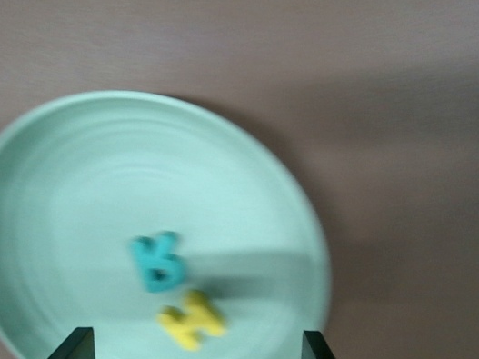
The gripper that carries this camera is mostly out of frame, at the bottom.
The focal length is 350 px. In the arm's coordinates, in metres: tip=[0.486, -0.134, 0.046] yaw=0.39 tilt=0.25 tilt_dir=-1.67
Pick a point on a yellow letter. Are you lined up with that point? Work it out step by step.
Yellow letter: at (191, 320)
Spot straight below the gripper: (213, 293)
Gap right in the picture ≈ -0.013 m
Gap up in the picture ≈ -0.015 m
Picture right, in the arm's axes = (cos(yaw), sin(yaw)) = (cos(0.39), sin(0.39)) = (0.925, 0.380)
Picture up, in the arm's axes = (-sin(yaw), cos(yaw)) = (-0.380, 0.925)
Move = gap right × picture right + gap up × picture up = -0.013 × (0.925, 0.380) + (-0.015) × (-0.380, 0.925) = (-0.006, -0.019) m
New position = tip + move = (0.486, -0.134) + (-0.006, -0.019) = (0.480, -0.153) m
Length of the move = √((-0.006)² + (-0.019)²) = 0.01992 m
Lined up (within 0.02 m)? 0.01992 < 0.02, so yes
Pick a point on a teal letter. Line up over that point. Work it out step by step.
Teal letter: at (158, 262)
Spot straight below the gripper: (213, 293)
Gap right in the picture ≈ -0.030 m
Gap up in the picture ≈ 0.023 m
Picture right, in the arm's axes = (cos(yaw), sin(yaw)) = (cos(0.39), sin(0.39)) = (0.925, 0.380)
Picture up, in the arm's axes = (-sin(yaw), cos(yaw)) = (-0.380, 0.925)
Move = gap right × picture right + gap up × picture up = -0.030 × (0.925, 0.380) + 0.023 × (-0.380, 0.925) = (-0.036, 0.010) m
New position = tip + move = (0.486, -0.134) + (-0.036, 0.010) = (0.450, -0.124) m
Length of the move = √((-0.036)² + 0.010²) = 0.037 m
Lined up already (within 0.02 m)? 0.037 ≥ 0.02, so no
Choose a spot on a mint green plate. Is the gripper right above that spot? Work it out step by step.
Mint green plate: at (19, 174)
Spot straight below the gripper: (213, 293)
Gap right in the picture ≈ -0.106 m
Gap up in the picture ≈ 0.073 m
Picture right, in the arm's axes = (cos(yaw), sin(yaw)) = (cos(0.39), sin(0.39)) = (0.925, 0.380)
Picture up, in the arm's axes = (-sin(yaw), cos(yaw)) = (-0.380, 0.925)
Move = gap right × picture right + gap up × picture up = -0.106 × (0.925, 0.380) + 0.073 × (-0.380, 0.925) = (-0.126, 0.027) m
New position = tip + move = (0.486, -0.134) + (-0.126, 0.027) = (0.360, -0.107) m
Length of the move = √((-0.126)² + 0.027²) = 0.129 m
Lined up (within 0.02 m)? 0.129 ≥ 0.02, so no
